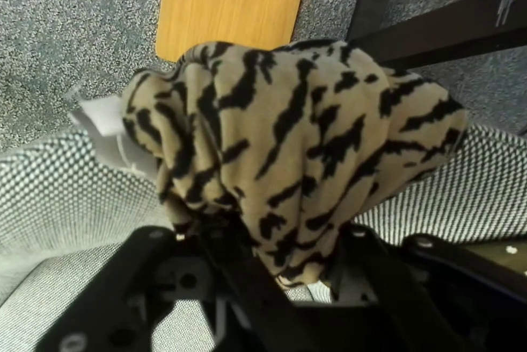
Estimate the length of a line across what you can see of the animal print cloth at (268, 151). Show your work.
Physical span ~ 6.8 cm
Edges: (227, 212), (344, 41)
Apparent span = sqrt((344 - 227)**2 + (212 - 41)**2) = 207 px
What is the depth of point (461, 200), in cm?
15.9
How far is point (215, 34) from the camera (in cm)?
91.7
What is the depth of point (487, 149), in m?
0.139
